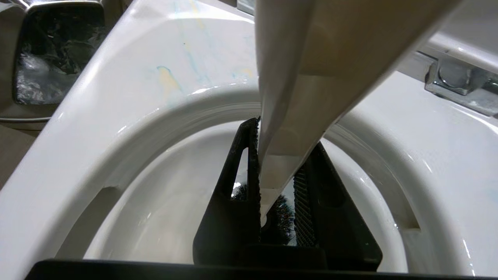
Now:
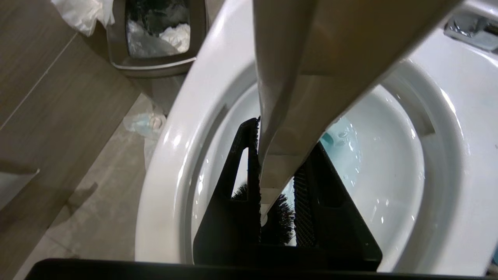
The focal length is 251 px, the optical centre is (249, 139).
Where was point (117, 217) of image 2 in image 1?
out of view
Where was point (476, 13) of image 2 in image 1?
[468, 62]
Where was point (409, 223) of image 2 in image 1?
out of view
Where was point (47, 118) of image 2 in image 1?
out of view
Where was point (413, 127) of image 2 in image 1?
[390, 219]
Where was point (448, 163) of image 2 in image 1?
out of view
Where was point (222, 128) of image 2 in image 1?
[110, 219]
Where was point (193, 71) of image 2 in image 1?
[37, 146]
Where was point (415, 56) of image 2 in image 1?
[386, 122]
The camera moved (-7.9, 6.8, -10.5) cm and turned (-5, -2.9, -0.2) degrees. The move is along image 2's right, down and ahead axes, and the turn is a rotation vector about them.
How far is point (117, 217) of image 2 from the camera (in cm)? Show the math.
Match in image 1: out of view, so can't triangulate
Estimated depth: about 64.7 cm
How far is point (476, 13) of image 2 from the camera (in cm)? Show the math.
Match in image 1: (468, 62)
Lens distortion: small
Corrected for the turn = (468, 62) rotated by (5, 2.9, 0.2) degrees = (500, 34)
Disparity in x = 500 - 476 = 24 px
Pixels from centre = 500 - 249 = 251 px
Depth = (focal length * move right - pixels from centre * move ahead) / disparity = (251 * (-7.9) - 251 * (-10.5)) / 24 = (-1982.9 - (-2635.5)) / 24 = 652.6 / 24 = 27.2 cm
